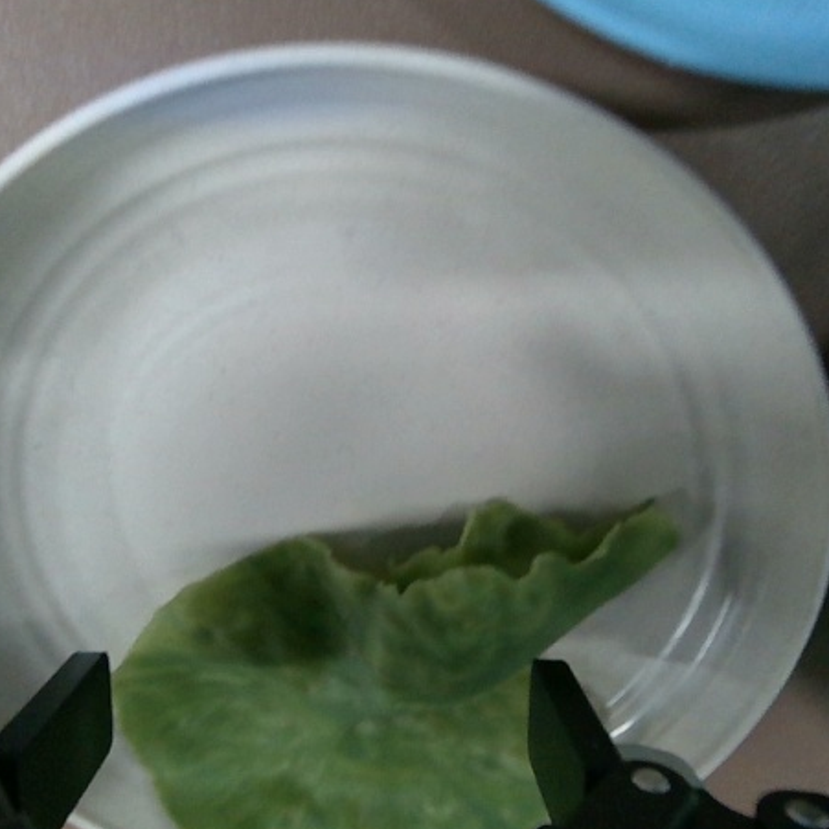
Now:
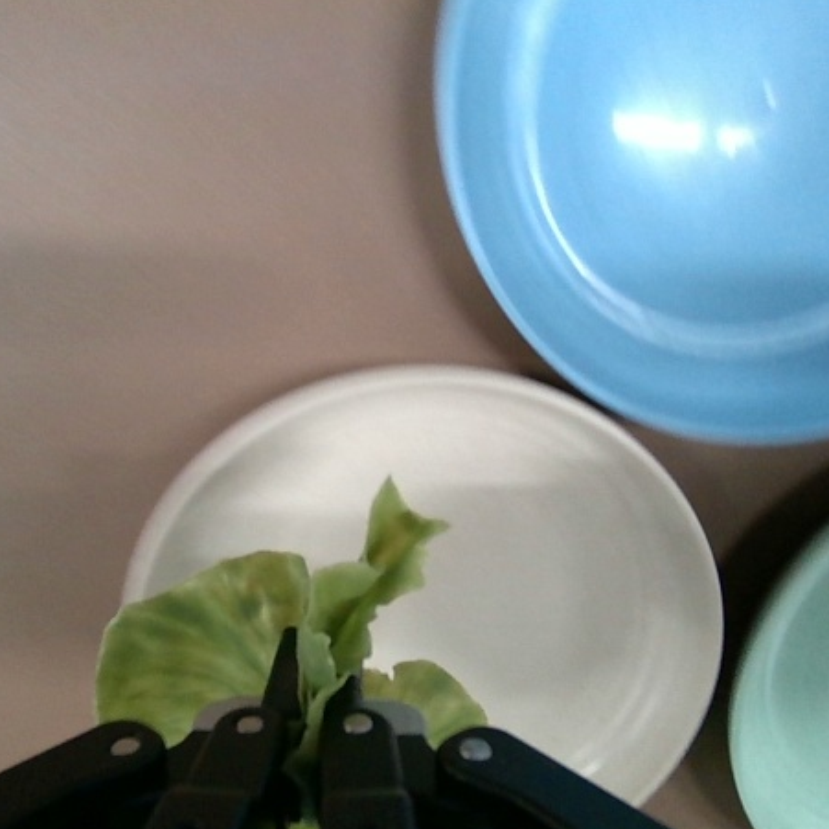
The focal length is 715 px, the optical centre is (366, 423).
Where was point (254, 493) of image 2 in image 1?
[81, 339]
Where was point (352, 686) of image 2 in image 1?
on the gripper
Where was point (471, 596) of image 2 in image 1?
[459, 463]
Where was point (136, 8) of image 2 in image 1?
out of view
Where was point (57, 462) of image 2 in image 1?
out of view
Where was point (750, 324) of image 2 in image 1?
out of view
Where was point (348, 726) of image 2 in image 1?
on the gripper
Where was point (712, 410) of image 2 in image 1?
out of view
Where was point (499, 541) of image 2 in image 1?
[489, 366]
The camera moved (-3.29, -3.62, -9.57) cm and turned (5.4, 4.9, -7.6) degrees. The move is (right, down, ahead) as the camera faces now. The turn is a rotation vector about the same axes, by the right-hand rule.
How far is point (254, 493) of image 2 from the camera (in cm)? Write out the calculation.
Match in image 1: (81, 339)
Lens distortion: small
Without the rotation = (81, 339) rotated by (-5.4, -4.9, 7.6) degrees = (20, 363)
Shift in x = 20 - 254 = -234 px
Pixels from centre = 20 - 366 = -346 px
Depth = (focal length * move right - pixels from centre * move ahead) / shift = (715 * (-3.29) - (-346) * (-9.57)) / (-234) = (-2352.35 - 3311.22) / (-234) = -5663.57 / (-234) = 24.2 cm
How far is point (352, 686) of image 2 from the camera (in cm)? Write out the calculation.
Match in image 1: it moves with the camera, so can't triangulate
Estimated depth: about 13.5 cm
